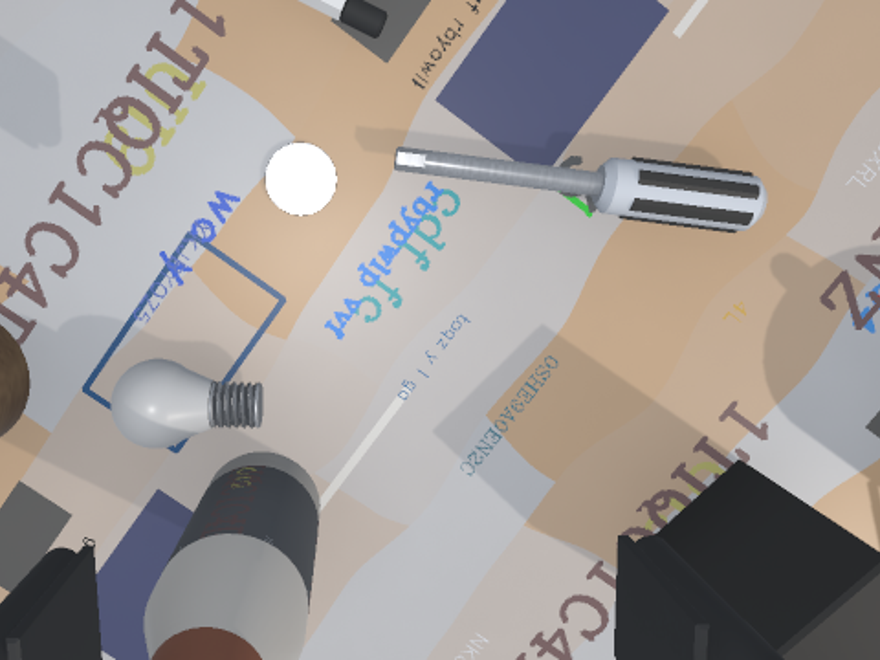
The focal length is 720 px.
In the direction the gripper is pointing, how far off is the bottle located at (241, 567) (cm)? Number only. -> 5.8
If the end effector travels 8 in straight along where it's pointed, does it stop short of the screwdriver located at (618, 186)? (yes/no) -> No.
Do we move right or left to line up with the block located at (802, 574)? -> right
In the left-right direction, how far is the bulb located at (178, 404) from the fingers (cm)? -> left by 5.9
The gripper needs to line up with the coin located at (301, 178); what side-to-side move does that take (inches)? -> left by 0.7
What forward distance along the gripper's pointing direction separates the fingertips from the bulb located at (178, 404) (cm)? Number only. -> 11.5
